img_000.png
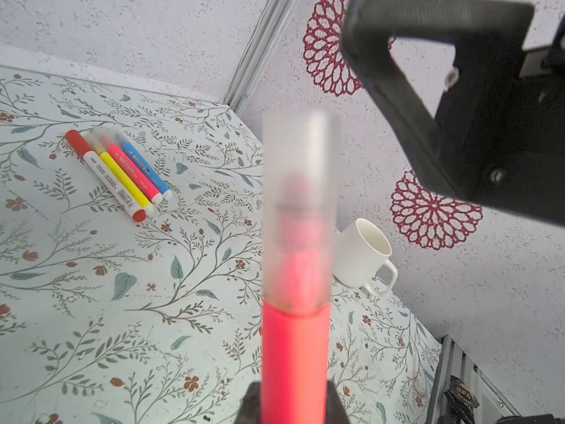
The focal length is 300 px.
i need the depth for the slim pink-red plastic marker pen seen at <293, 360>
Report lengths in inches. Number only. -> 2.3
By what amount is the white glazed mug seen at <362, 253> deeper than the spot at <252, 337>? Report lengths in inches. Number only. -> 5.5
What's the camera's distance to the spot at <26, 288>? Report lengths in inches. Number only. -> 10.1
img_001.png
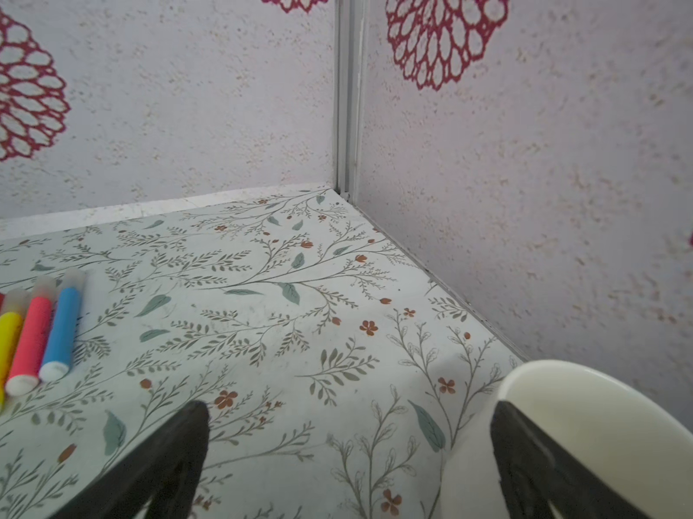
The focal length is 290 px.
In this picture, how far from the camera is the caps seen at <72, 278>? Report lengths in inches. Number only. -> 11.9
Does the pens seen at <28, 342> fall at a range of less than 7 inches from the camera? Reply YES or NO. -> NO
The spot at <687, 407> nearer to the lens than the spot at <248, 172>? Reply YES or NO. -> YES
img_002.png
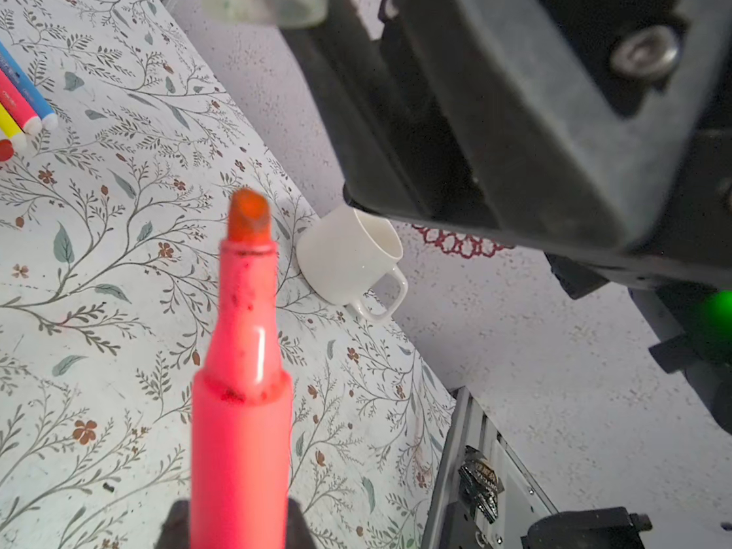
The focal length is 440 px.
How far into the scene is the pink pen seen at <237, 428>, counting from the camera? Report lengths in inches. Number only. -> 2.3
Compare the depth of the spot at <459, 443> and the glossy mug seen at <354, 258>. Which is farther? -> spot at <459, 443>
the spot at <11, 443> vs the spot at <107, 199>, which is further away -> spot at <107, 199>
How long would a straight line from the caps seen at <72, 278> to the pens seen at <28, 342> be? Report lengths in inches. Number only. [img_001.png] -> 3.5
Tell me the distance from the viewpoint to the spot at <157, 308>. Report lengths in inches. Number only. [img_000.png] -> 12.1
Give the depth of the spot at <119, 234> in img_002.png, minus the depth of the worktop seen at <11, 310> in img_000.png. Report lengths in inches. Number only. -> 2.7
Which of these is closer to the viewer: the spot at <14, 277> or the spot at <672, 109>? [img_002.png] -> spot at <672, 109>
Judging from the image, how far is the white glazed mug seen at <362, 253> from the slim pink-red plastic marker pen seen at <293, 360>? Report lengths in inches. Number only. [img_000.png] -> 17.5
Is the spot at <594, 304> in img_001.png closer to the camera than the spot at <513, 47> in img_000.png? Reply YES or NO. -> NO
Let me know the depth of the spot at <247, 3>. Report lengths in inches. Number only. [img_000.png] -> 25.9
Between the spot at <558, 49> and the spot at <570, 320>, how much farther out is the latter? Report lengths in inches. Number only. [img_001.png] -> 1.5
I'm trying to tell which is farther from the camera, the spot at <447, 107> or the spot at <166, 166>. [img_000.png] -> spot at <166, 166>
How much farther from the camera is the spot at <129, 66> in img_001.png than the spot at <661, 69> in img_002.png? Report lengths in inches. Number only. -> 11.7
